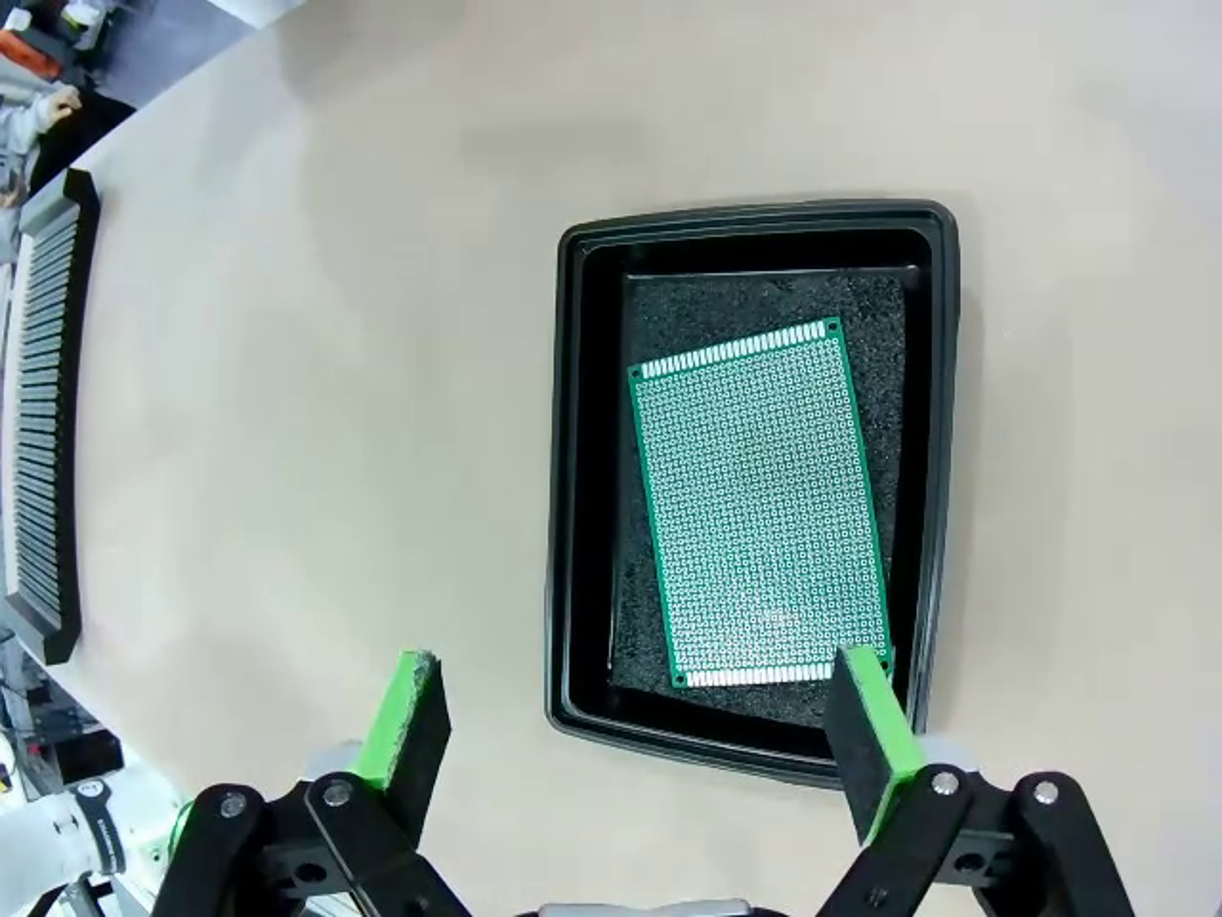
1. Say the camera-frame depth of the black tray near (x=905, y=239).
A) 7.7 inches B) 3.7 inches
A
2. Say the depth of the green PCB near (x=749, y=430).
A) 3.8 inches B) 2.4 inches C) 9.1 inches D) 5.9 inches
C
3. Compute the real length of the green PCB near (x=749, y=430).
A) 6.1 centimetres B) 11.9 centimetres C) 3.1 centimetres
B
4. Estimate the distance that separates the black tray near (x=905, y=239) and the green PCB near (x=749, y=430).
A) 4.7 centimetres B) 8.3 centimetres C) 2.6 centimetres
B
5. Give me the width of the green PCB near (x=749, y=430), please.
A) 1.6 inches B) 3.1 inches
B
